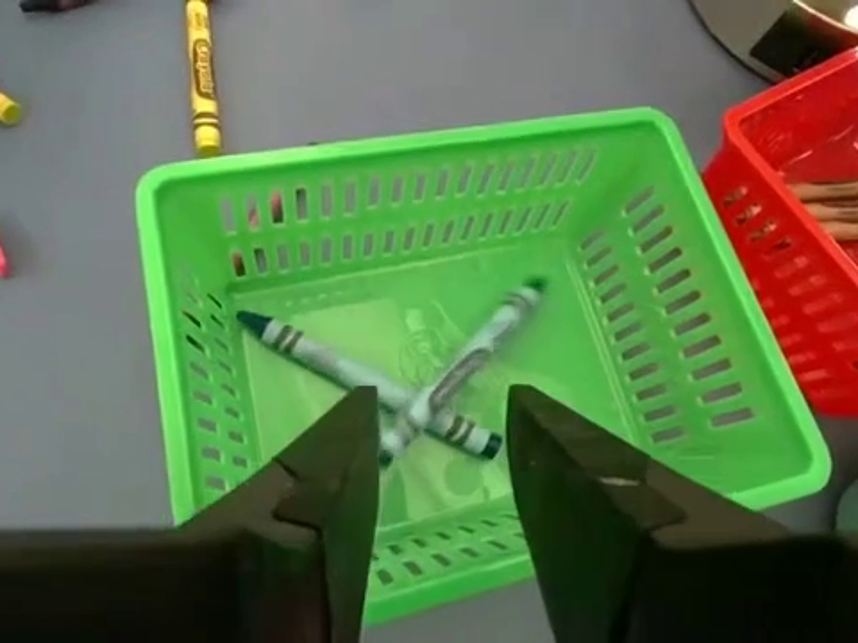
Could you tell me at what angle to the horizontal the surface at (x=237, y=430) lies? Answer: Approx. 80°.
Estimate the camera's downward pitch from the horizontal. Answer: Approx. 67°.
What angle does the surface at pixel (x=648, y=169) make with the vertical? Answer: Approx. 9°.
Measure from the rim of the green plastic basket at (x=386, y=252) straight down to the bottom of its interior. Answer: Approx. 0.055 metres.
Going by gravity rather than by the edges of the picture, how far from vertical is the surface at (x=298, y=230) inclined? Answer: Approx. 10°.
